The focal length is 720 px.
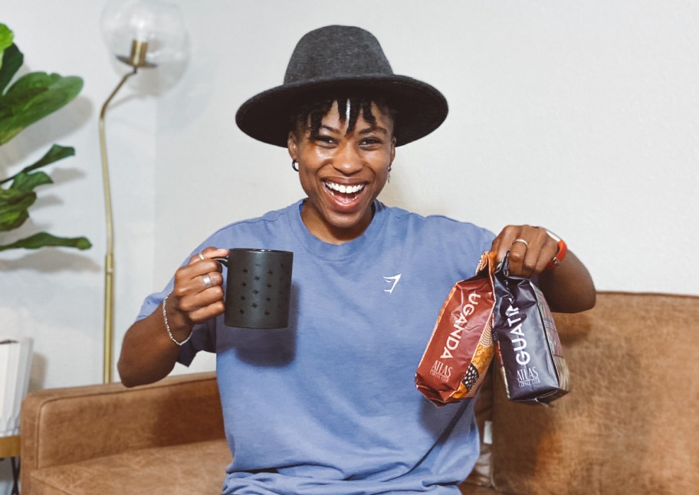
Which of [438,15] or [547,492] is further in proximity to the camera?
[438,15]

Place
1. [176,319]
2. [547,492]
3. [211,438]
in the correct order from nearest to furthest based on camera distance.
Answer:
[176,319] < [547,492] < [211,438]

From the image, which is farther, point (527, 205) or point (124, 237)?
point (124, 237)

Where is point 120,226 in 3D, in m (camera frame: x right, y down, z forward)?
(-0.84, -0.08, 2.63)

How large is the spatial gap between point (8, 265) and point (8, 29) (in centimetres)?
84

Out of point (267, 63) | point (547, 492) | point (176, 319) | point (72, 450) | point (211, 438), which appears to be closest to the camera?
point (176, 319)

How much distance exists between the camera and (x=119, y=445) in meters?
1.67

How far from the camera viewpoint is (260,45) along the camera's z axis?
232cm

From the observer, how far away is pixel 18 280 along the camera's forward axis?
238 cm

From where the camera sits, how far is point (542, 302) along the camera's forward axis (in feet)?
3.04

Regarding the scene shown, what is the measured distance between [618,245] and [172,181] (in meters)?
1.71

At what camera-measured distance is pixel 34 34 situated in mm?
2375

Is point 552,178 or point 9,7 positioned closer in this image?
point 552,178

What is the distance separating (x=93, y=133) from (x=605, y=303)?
1.90m

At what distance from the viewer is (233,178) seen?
2.40 meters

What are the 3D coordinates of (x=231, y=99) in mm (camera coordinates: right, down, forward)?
(-397, -501, 2416)

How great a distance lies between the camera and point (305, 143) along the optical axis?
1139 millimetres

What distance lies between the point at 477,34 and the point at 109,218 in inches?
54.5

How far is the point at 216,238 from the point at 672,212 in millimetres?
863

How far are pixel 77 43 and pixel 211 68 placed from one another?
1.53 ft

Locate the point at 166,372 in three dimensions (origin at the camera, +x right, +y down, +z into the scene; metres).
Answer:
(-0.29, 0.19, 1.12)

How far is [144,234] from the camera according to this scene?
8.88 feet

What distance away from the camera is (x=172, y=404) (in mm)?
1764
